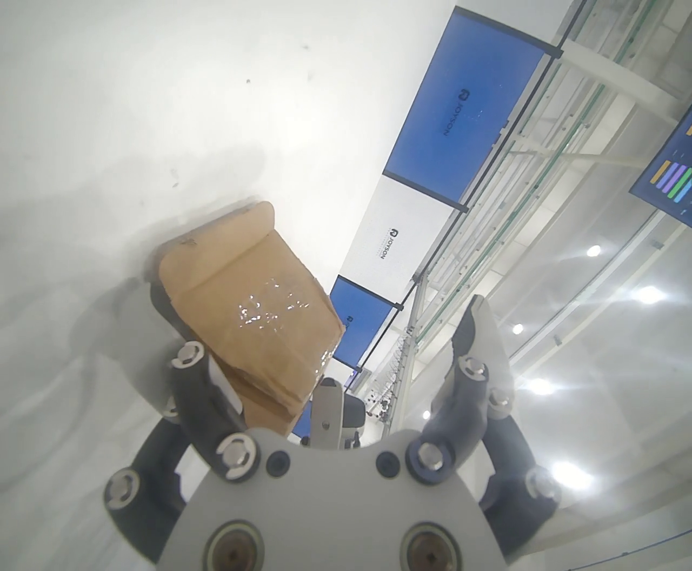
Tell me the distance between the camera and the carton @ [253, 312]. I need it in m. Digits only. 0.12
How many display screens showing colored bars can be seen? There is one display screen showing colored bars.
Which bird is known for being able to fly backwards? The hummingbird
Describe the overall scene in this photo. A robotic gripper with dark, jointed fingers reaches into a bright indoor space. A worn package lies by its left finger against a pale surface, with a row of branded panels beyond it. Ceiling lights and part of a display screen are visible on the right.
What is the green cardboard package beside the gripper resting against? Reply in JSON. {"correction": "The cardboard package is brown, not green.", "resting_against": "a plain white surface"}
